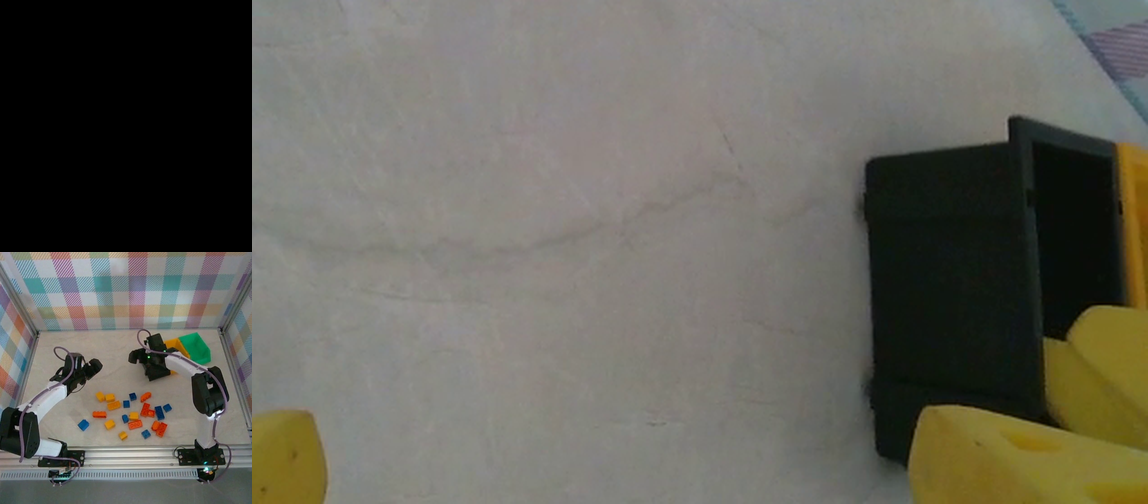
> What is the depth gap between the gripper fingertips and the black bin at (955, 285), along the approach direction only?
0.192 metres or so.
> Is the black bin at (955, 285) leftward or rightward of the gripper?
Should be right.
